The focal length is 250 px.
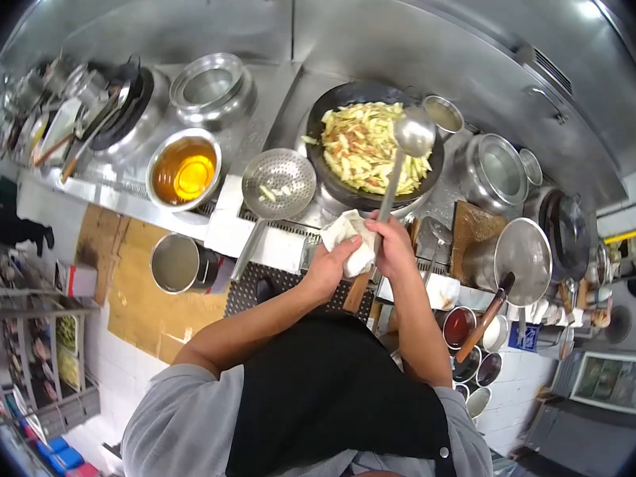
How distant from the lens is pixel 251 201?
76.0 cm

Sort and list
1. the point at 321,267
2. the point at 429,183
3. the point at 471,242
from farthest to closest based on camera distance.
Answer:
1. the point at 471,242
2. the point at 429,183
3. the point at 321,267

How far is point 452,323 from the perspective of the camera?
0.762m

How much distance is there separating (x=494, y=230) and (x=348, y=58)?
1.006 m

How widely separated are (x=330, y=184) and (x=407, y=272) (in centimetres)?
36.3

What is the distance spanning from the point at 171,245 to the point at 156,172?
15.27 inches

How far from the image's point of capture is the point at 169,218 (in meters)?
0.711

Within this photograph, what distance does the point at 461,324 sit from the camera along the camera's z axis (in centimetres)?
76.3

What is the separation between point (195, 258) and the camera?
1050 millimetres

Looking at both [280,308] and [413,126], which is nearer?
[280,308]

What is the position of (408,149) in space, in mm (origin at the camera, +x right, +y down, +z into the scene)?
(222, -219, 546)

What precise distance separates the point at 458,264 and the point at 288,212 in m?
0.681

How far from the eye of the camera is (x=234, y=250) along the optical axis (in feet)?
2.449

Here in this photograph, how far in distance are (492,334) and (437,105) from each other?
3.202 ft

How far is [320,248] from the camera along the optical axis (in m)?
0.436

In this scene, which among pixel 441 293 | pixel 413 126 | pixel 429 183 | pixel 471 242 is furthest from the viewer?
pixel 471 242

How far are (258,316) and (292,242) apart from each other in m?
0.364

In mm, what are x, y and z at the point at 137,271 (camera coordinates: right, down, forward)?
(-1300, 234, 1404)

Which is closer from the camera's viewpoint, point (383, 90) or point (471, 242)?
point (383, 90)

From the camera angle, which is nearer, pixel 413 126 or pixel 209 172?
pixel 413 126

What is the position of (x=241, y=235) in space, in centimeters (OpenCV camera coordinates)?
(-23.9, -1.1, 74.5)

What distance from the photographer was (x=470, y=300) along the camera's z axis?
0.784 metres

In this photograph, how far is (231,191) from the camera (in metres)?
0.762
